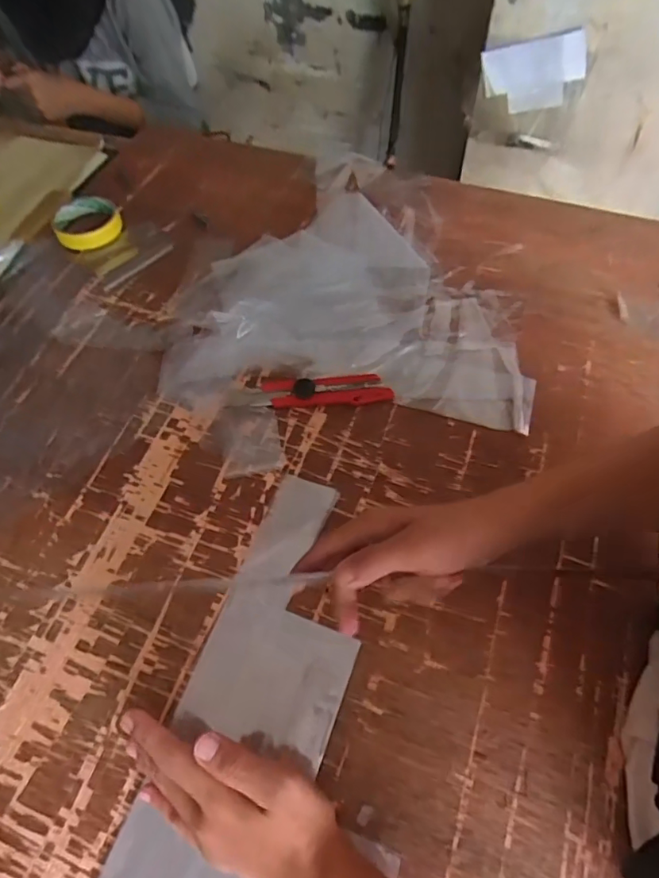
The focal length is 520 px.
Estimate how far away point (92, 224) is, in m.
0.662
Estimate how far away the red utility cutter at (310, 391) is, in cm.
52.6
